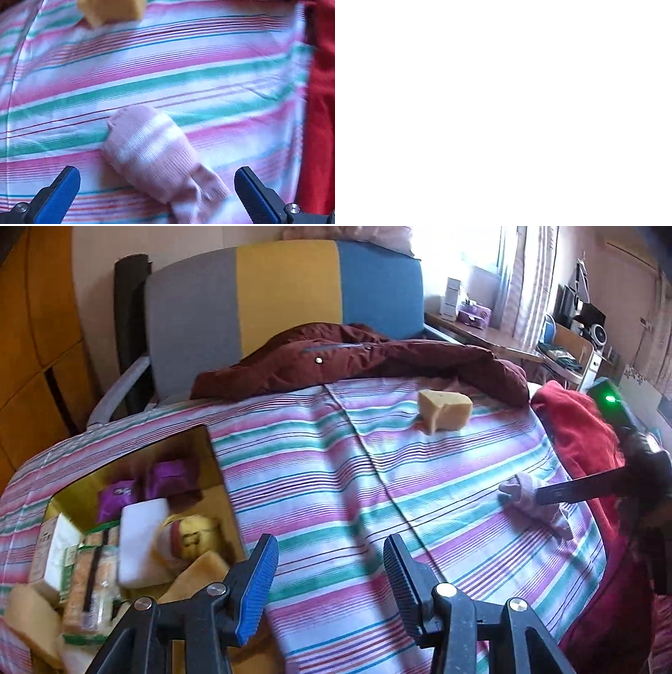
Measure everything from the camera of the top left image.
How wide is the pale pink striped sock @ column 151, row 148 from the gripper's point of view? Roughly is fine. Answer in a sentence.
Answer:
In reality, the pale pink striped sock @ column 151, row 148 is 5 cm wide.
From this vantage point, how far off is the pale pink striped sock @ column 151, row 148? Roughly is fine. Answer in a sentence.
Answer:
Looking through the camera, the pale pink striped sock @ column 151, row 148 is about 12 cm away.
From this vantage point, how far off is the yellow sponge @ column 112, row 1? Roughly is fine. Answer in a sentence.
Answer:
Relative to the camera, the yellow sponge @ column 112, row 1 sits at a depth of 18 cm.
